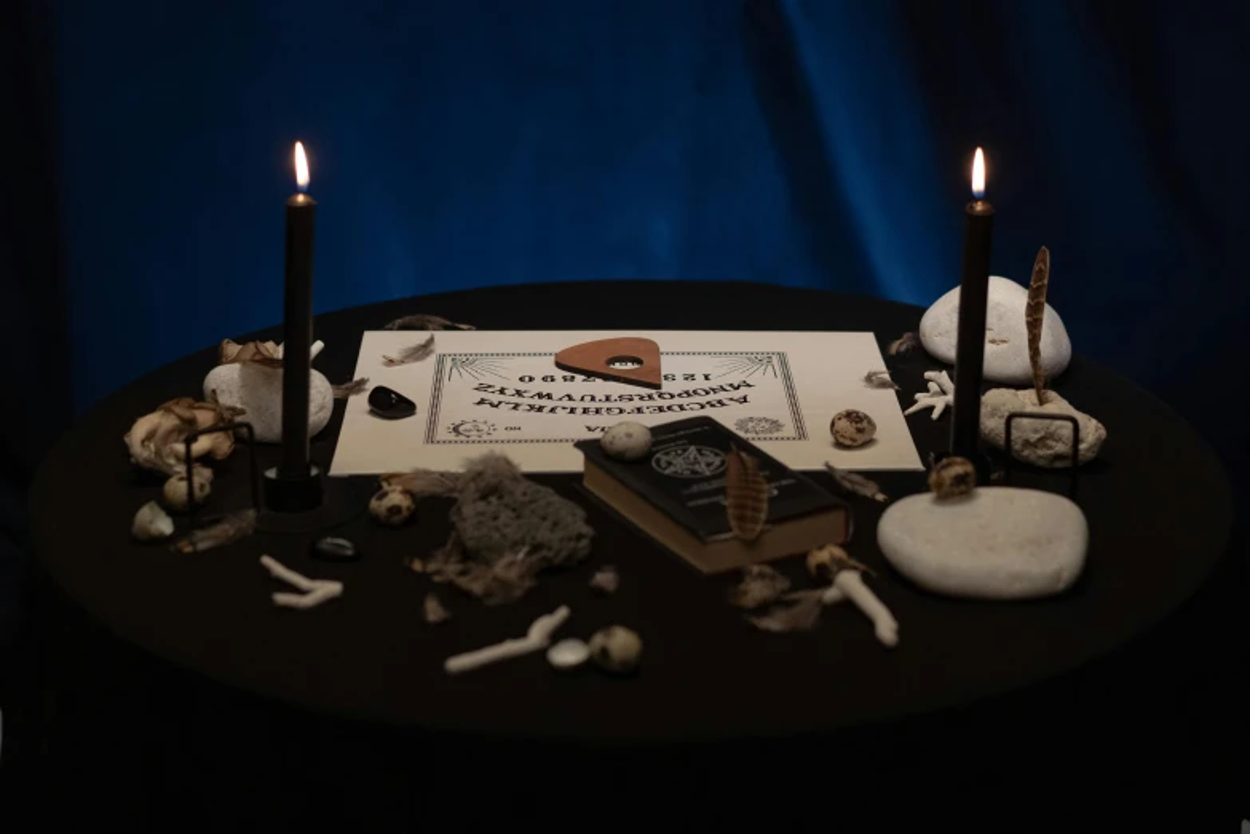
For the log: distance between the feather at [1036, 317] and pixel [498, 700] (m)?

0.57 m

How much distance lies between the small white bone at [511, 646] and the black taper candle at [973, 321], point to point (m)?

0.41 m

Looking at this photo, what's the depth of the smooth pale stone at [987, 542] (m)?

1.74 m

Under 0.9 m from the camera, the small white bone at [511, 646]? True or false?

false

